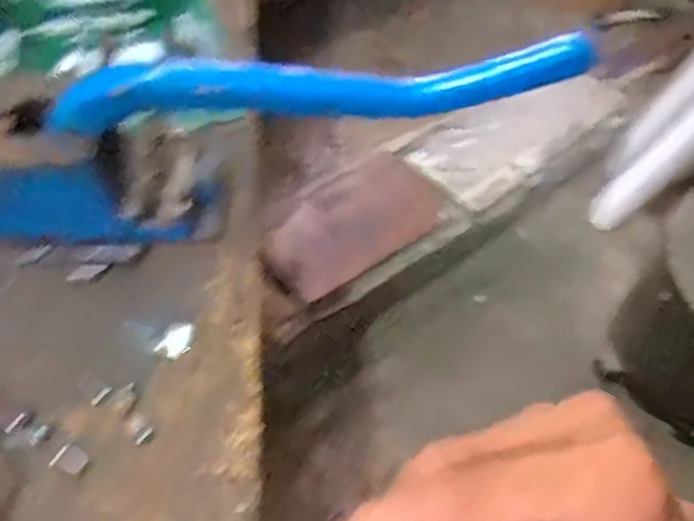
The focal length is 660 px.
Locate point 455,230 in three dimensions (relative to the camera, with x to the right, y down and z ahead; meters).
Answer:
(0.265, -0.073, 1.612)

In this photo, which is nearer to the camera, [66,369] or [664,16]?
[66,369]

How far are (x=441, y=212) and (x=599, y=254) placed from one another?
0.480 meters

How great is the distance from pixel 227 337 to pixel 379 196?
1.060 metres

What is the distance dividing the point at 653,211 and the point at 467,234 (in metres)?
0.513

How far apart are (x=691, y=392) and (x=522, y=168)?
643 mm

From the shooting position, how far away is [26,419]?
543 mm

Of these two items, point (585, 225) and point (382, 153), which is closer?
point (382, 153)

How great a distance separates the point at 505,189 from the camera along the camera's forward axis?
5.322ft

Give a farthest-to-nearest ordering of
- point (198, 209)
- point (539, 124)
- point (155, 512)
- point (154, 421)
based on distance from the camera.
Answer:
point (539, 124) > point (198, 209) > point (154, 421) > point (155, 512)

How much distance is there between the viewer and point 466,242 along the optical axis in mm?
1635

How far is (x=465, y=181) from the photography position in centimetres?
158.9

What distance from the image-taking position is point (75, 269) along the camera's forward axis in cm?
63.0

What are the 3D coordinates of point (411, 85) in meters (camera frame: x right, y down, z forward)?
(0.056, -0.152, 0.572)

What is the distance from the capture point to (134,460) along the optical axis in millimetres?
554

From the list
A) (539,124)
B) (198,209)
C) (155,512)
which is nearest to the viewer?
(155,512)

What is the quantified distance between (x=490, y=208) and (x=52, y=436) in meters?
1.262

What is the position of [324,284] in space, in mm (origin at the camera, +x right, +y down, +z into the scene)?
(-55, 60, 1643)

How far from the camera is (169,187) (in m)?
0.623

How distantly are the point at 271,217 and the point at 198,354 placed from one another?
3.354ft

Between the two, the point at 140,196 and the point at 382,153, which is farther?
the point at 382,153

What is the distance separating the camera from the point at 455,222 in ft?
5.282

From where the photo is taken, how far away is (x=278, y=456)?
1282 mm
